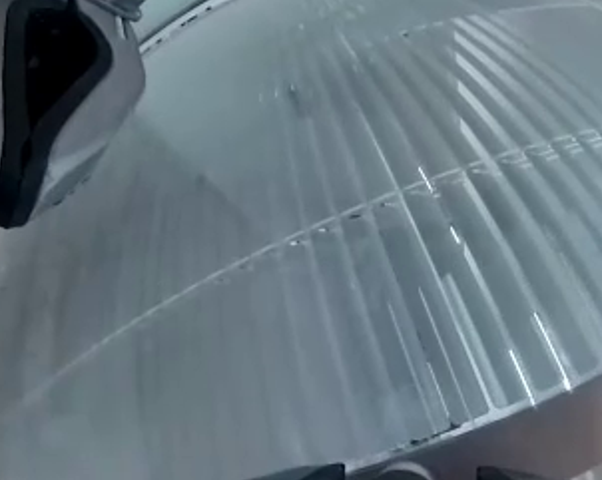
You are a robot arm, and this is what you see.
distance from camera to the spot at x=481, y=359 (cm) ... 11.9
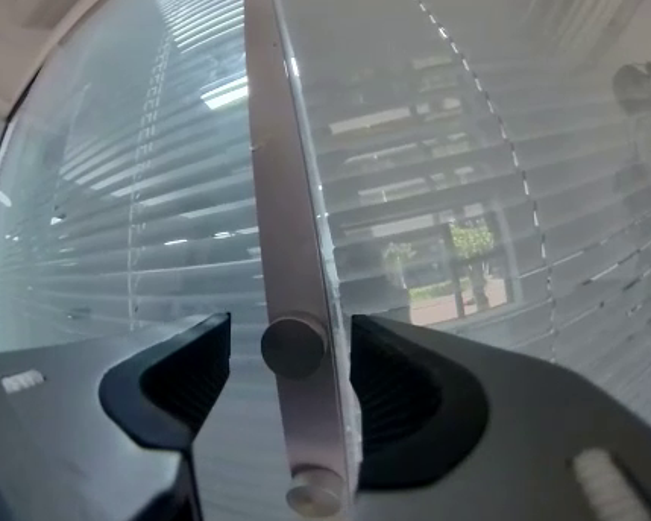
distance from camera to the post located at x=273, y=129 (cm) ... 12.0
